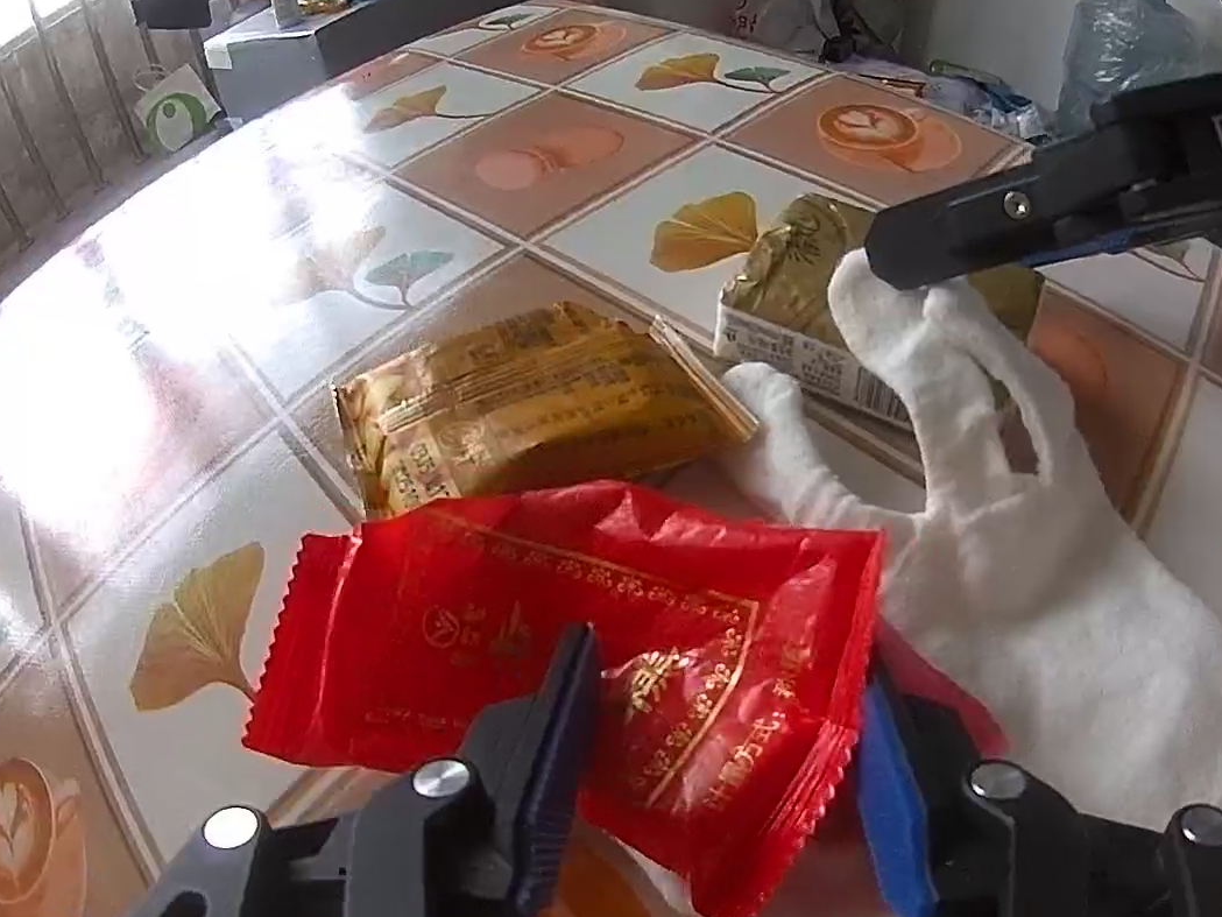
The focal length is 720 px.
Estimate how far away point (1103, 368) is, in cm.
18.5
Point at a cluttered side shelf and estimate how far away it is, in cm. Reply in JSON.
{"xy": [339, 34], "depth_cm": 71.6}
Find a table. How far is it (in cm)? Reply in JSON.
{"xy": [160, 343], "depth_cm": 20.4}
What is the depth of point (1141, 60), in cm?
95.3
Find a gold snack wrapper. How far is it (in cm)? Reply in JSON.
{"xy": [531, 401], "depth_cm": 14.9}
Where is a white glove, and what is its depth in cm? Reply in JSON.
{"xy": [1046, 623], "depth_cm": 13.1}
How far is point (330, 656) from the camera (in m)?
0.107
